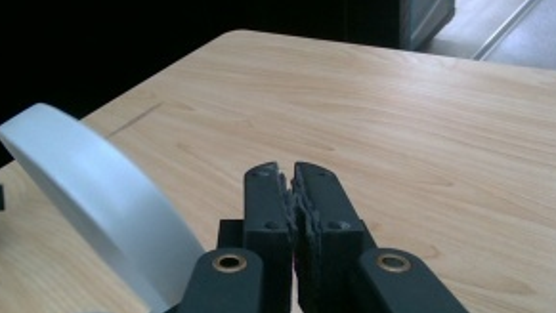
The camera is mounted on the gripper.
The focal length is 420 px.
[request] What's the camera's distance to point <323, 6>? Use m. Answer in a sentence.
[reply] Relative to the camera, point <323, 6> sits at a depth of 1.299 m.
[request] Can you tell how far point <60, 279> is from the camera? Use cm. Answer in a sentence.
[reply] Looking through the camera, point <60, 279> is about 28.9 cm away.
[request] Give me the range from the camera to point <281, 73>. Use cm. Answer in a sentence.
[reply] The estimated depth of point <281, 73> from the camera is 48.0 cm.
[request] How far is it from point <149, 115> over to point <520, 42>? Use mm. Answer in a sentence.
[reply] Point <520, 42> lies at a distance from point <149, 115> of about 1642 mm.
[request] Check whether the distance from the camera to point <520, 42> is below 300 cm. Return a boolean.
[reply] true
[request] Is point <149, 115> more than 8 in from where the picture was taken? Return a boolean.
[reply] true
